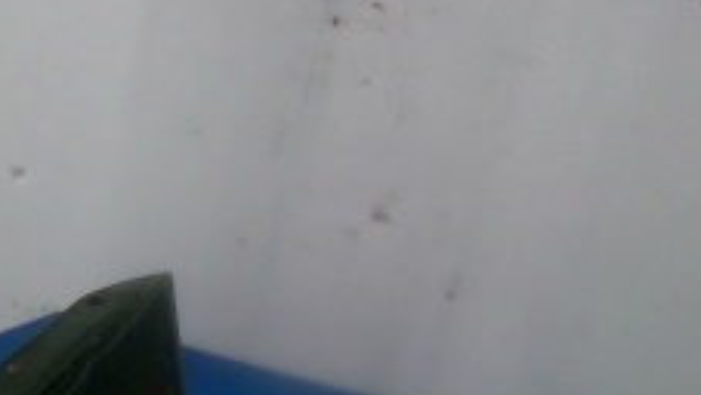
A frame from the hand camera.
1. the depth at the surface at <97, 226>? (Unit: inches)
11.5
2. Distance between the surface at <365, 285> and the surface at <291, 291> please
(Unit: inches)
1.2
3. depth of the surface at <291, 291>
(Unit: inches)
11.0
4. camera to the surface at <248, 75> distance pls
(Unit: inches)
10.7
